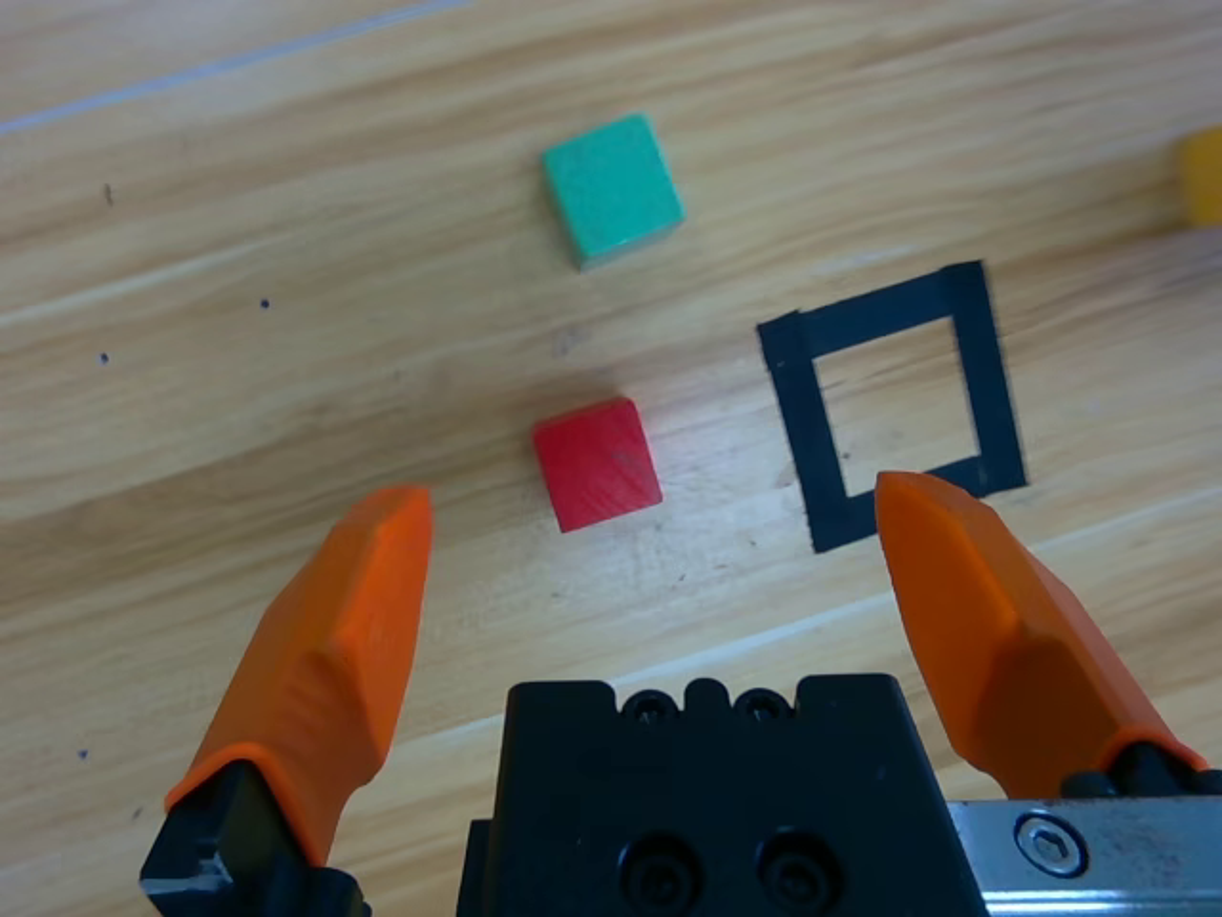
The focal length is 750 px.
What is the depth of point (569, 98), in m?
0.297
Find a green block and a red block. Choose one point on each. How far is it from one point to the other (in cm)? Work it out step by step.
Green block: pixel (611, 188), depth ≈ 26.4 cm
Red block: pixel (596, 465), depth ≈ 27.5 cm
Offset across the image ≈ 9.8 cm
Depth offset = 27.5 − 26.4 = 1.1 cm
Distance = √(offset across the image² + depth offset²) = √(9.8² + 1.1²) = 9.9 cm
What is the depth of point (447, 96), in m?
0.294
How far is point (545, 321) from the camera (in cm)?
30.8
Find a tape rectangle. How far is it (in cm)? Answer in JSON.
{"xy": [892, 402], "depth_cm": 32.3}
